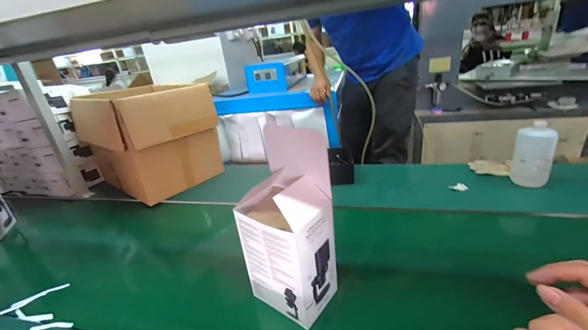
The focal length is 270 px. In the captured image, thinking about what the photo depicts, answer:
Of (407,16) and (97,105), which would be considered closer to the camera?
(97,105)

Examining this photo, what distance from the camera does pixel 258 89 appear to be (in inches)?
61.25

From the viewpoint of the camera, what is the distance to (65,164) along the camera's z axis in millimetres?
1165

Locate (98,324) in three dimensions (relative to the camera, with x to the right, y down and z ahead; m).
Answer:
(-0.427, 0.350, 0.595)

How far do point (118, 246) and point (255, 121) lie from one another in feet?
2.999

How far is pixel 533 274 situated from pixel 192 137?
1.071 m

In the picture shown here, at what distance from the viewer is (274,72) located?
1479mm

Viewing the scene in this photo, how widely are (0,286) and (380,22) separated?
1.758 metres

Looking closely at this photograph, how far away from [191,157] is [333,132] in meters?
0.700

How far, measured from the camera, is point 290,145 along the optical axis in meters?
0.509

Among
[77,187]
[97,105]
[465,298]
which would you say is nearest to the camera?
[465,298]

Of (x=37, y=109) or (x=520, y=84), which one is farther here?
(x=520, y=84)

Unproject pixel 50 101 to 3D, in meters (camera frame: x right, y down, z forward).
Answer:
(-1.040, -0.272, 1.161)

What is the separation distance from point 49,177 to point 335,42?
1.433 m

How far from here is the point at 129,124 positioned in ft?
3.023

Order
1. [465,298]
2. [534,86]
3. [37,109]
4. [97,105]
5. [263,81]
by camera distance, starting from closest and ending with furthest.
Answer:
[465,298] < [97,105] < [37,109] < [263,81] < [534,86]

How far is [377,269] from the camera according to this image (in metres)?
0.701

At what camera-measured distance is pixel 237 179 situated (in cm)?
134.8

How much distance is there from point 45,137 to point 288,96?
107.3cm

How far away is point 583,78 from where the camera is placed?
6.070 ft

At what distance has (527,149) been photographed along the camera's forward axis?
85.7 cm

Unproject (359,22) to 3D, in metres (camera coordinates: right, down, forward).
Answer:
(0.261, -0.571, 1.085)

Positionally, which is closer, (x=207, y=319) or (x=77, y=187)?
(x=207, y=319)
